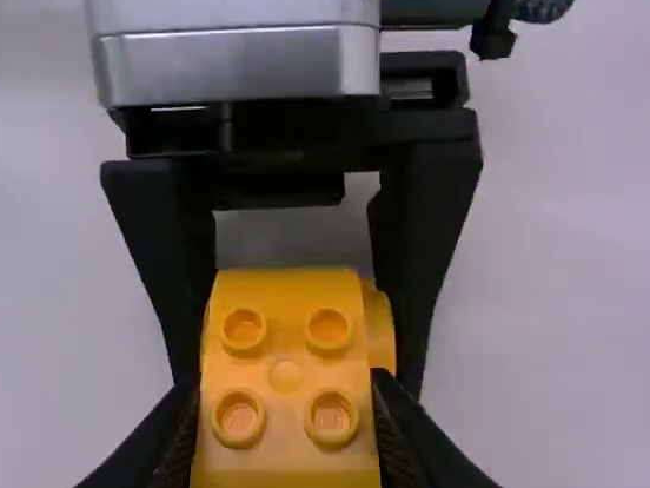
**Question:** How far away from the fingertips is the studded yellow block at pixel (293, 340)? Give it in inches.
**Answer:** about 0.5 inches

